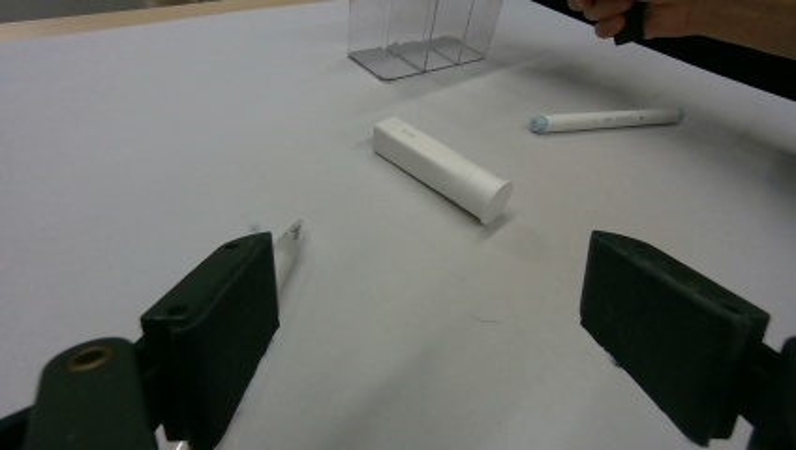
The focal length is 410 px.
**The organizer @ 423,38 is fixed. To meet it, should the white case @ 442,169 go farther from the camera or closer to the camera? Pick one of those two.
A: closer
B: farther**
B: farther

**In the frame, is the white pen @ 607,117 to the right or to the left of the organizer @ 423,38?
A: left
B: right**
B: right

**To place the white case @ 442,169 at the white pen @ 607,117, which direction across the image would it travel, left or right?
A: right
B: left**
A: right

**Does the white case @ 442,169 measure wider than 1 cm?
A: Yes
B: No**
A: Yes

